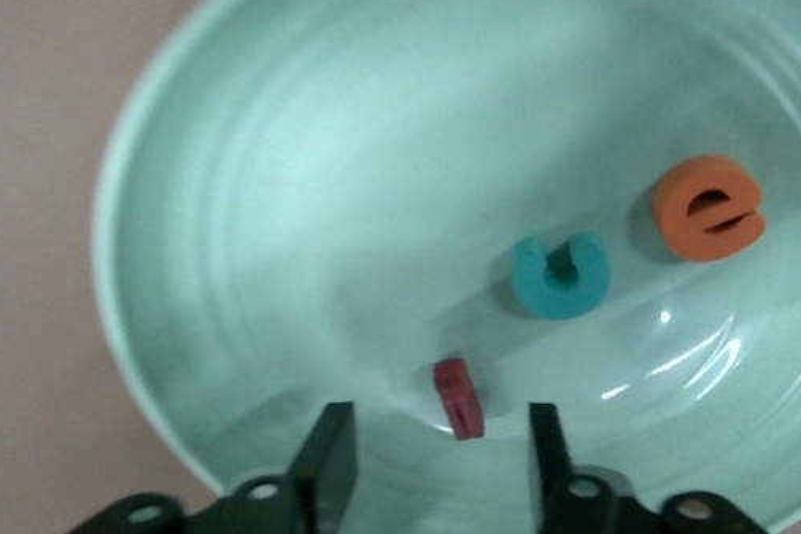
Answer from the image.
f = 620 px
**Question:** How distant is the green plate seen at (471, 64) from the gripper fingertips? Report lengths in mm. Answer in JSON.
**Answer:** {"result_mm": 97}

